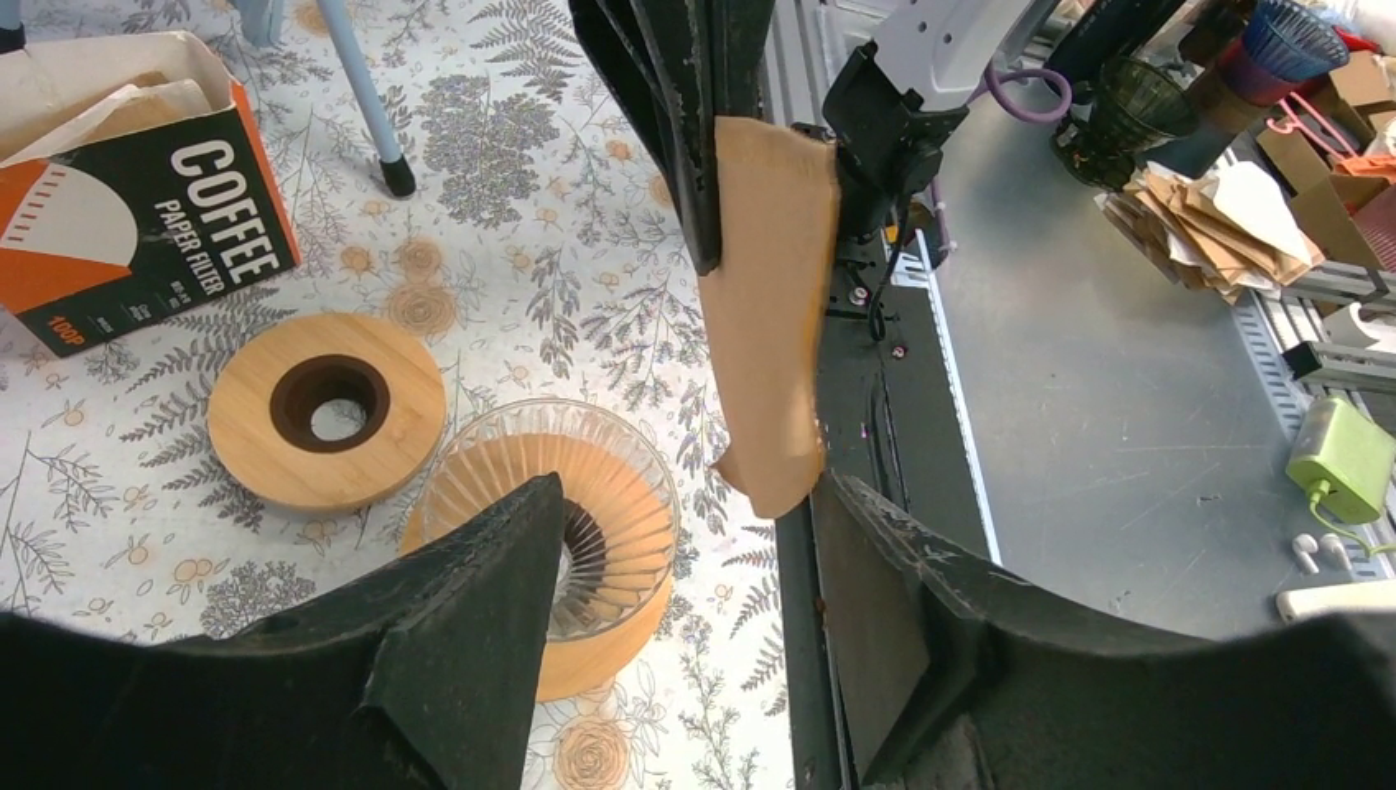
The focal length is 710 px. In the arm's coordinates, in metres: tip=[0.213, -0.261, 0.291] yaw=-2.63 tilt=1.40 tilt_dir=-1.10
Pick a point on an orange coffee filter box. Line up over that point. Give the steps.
Orange coffee filter box: pixel (142, 213)
Spot straight below the gripper: (594, 650)
Error right in the picture ≈ -0.242 m
Error up in the picture ≈ 0.197 m
Picture right, in the arm's axes = (cos(yaw), sin(yaw)) = (cos(-2.63), sin(-2.63)) = (-0.872, -0.490)
Picture up, in the arm's axes = (-sin(yaw), cos(yaw)) = (0.490, -0.872)
Move = error right × picture right + error up × picture up = -0.242 × (-0.872, -0.490) + 0.197 × (0.490, -0.872) = (0.308, -0.053) m
Target = tip + move = (0.213, -0.261) + (0.308, -0.053) = (0.521, -0.314) m
Distance to move = √(0.308² + (-0.053)²) = 0.313 m
Lined up already (within 0.02 m)? 0.313 ≥ 0.02, so no
